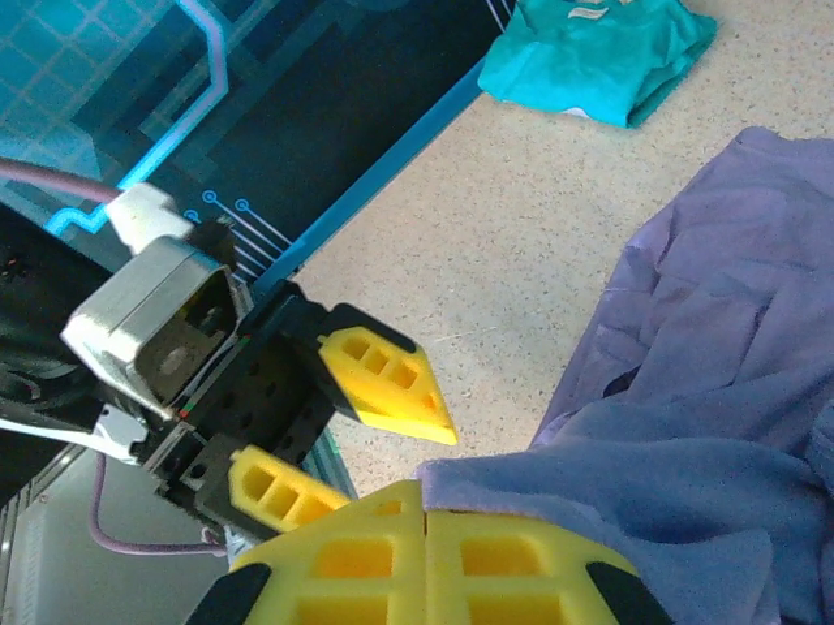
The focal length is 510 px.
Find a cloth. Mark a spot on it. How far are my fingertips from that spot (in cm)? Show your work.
Where the fingertips would meet: at (426, 507), depth ≈ 9.3 cm
Cloth: at (606, 59), depth ≈ 49.5 cm
Ahead = object depth − fingertip depth = 49.5 − 9.3 = 40.2 cm
Right of the fingertips ≈ 18.2 cm
Down from the fingertips ≈ -28.8 cm
Total distance = √(ahead² + right² + down²) = √(40.2² + 18.2² + (-28.8)²) = 52.7 cm
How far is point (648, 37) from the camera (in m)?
0.48
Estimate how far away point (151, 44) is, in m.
0.55
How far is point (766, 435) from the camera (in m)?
0.30
